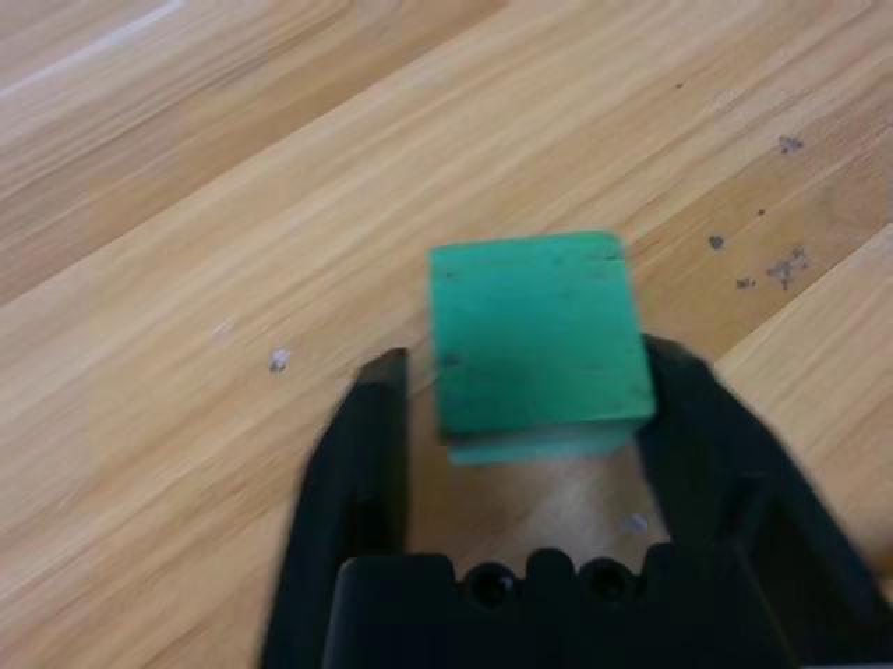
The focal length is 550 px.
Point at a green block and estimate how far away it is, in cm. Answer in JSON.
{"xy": [544, 375], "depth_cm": 10.4}
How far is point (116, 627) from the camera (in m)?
0.127
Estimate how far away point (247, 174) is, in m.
0.175
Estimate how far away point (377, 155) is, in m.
0.174
